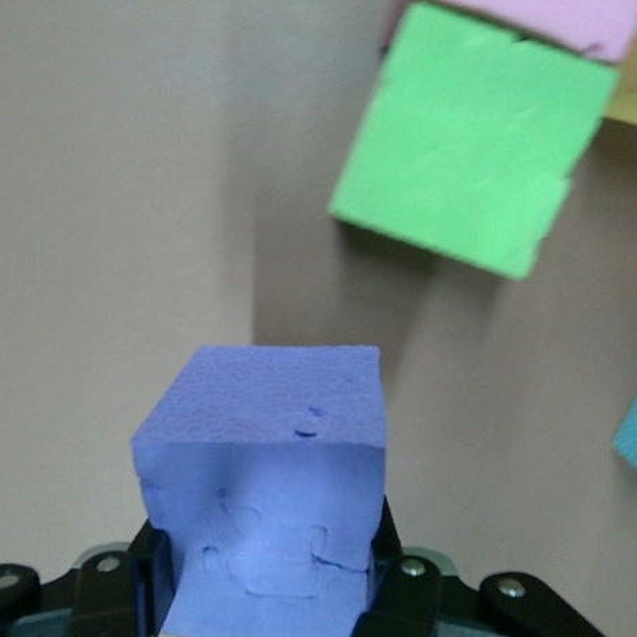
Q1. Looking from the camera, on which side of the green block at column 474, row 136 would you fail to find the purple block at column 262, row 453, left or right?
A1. Right

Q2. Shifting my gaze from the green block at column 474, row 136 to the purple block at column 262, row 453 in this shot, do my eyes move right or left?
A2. Left

